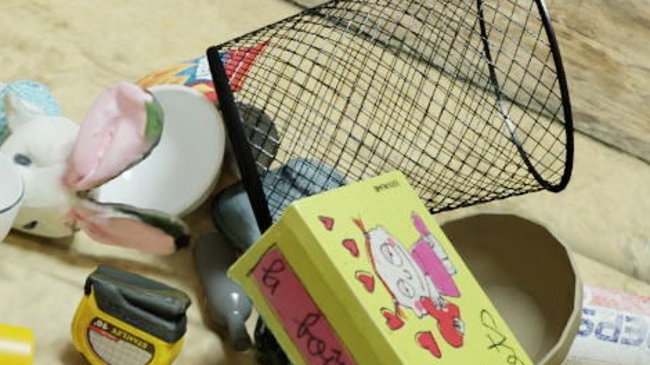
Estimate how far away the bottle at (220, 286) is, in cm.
86.4
